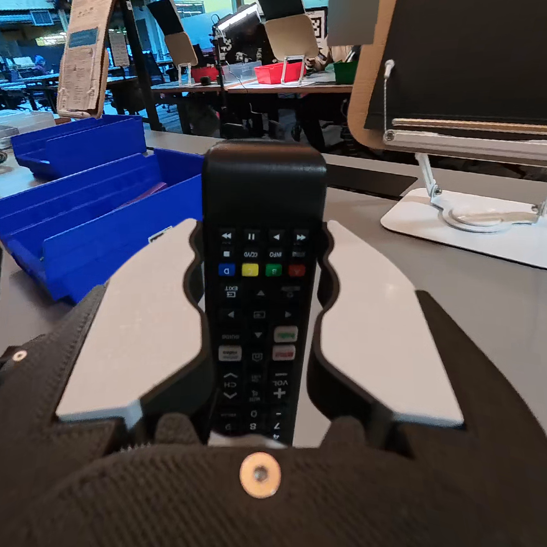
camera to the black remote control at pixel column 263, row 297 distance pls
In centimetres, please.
13.7 centimetres.
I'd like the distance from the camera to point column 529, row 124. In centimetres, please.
33.2 centimetres.
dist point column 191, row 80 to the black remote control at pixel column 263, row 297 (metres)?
3.124 metres.
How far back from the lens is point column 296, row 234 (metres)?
0.126 metres.
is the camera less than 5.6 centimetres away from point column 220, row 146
No.
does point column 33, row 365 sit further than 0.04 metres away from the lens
Yes.
